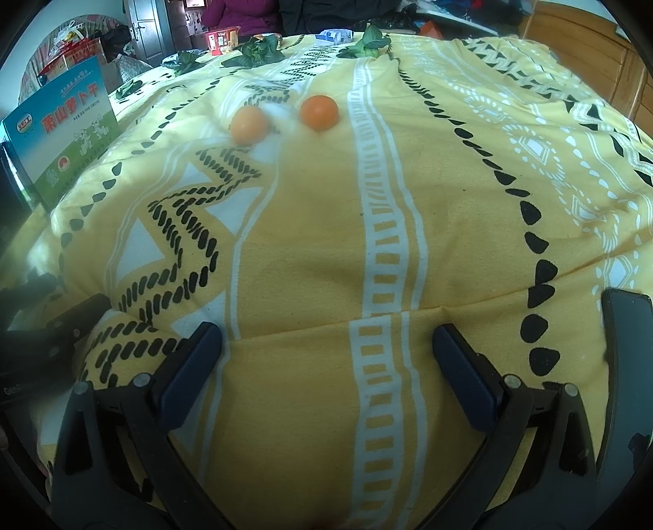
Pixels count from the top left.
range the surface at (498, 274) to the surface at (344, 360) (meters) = 0.077
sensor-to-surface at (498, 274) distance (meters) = 0.092
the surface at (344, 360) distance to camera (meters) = 0.085
